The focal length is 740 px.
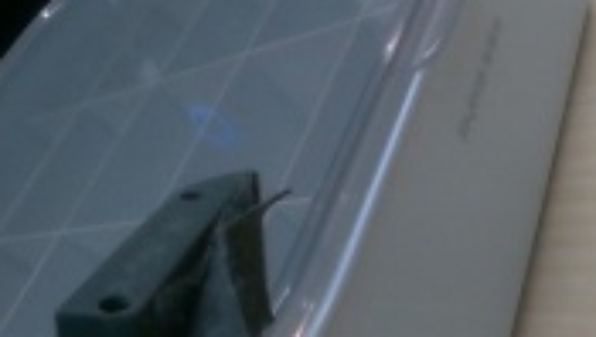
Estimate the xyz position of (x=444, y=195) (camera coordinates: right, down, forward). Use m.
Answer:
(0.037, 0.007, 0.182)

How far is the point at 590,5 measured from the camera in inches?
10.77

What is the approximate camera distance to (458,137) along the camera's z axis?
189mm

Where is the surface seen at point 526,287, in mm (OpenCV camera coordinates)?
(69, 36, 217)

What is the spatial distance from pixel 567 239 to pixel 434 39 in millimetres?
82

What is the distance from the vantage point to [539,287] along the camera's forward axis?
8.41 inches

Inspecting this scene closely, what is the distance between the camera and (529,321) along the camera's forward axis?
209mm

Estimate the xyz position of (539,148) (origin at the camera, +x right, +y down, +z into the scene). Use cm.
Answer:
(7.7, -0.7, 22.6)

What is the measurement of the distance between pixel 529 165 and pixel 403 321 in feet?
0.268

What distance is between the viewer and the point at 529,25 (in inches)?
8.97

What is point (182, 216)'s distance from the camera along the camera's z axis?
0.295ft

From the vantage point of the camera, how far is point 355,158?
16.4cm

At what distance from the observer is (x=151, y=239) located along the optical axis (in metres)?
0.085

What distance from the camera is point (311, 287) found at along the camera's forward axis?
5.85 inches

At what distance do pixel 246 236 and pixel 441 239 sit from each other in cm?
9.3

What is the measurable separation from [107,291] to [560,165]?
192 millimetres
